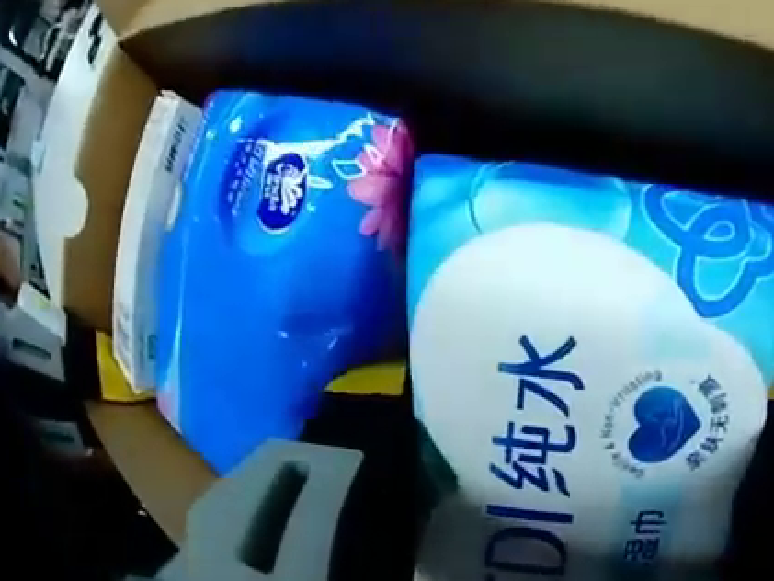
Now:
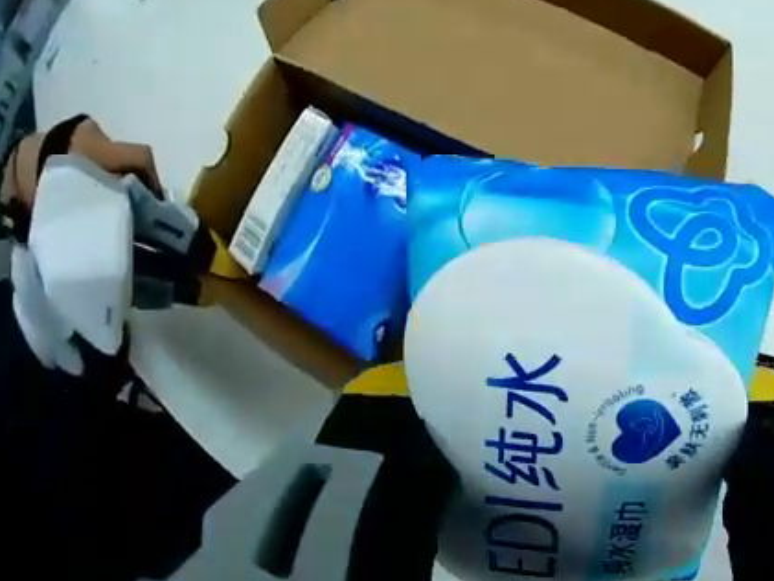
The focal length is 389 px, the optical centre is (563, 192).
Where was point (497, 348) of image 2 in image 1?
moved
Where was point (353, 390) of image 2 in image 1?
on the gripper
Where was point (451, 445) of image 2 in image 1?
moved
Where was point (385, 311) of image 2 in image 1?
hidden
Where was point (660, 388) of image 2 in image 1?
moved
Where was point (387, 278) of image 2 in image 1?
[290, 401]
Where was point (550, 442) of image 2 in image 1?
moved
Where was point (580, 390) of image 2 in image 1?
moved
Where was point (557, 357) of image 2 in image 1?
moved
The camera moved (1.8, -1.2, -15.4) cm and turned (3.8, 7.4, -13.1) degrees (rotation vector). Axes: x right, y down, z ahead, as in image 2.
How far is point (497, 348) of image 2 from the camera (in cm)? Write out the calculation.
In image 1: it moved, so can't triangulate
Depth by eye ~ 6.8 cm
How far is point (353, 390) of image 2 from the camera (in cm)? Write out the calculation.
In image 1: it moves with the camera, so can't triangulate
Depth by eye ~ 7.6 cm
